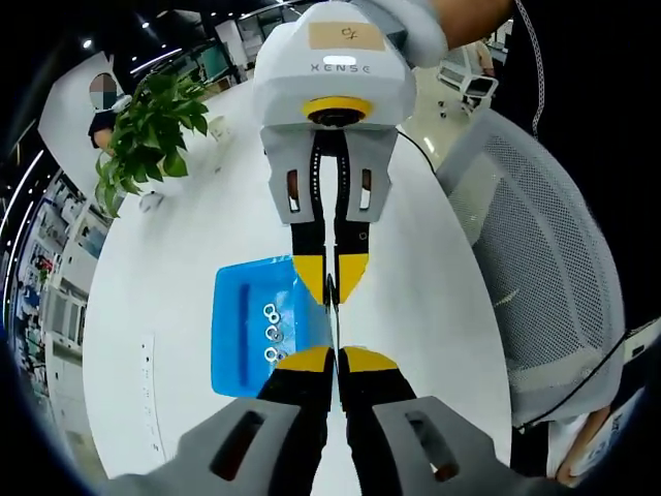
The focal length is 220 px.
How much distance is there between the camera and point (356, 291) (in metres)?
0.279

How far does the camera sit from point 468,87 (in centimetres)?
124.7

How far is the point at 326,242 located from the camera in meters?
0.324

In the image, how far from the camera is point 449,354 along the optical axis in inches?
8.47

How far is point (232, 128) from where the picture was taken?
2.075ft

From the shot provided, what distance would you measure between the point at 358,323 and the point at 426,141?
1.732 metres

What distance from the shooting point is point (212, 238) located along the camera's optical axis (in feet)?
1.237

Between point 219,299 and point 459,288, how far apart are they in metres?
0.317

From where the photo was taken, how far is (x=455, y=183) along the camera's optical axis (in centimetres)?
33.5

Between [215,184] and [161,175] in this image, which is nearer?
[161,175]

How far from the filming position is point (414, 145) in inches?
15.95

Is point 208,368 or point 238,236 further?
point 238,236

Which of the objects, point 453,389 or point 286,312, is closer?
point 453,389

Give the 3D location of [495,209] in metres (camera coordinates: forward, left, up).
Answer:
(0.288, -0.268, 0.066)

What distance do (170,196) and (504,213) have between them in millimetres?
804

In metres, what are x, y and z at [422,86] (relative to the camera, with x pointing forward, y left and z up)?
(2.117, -1.165, 2.147)

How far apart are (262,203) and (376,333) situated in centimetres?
30.4
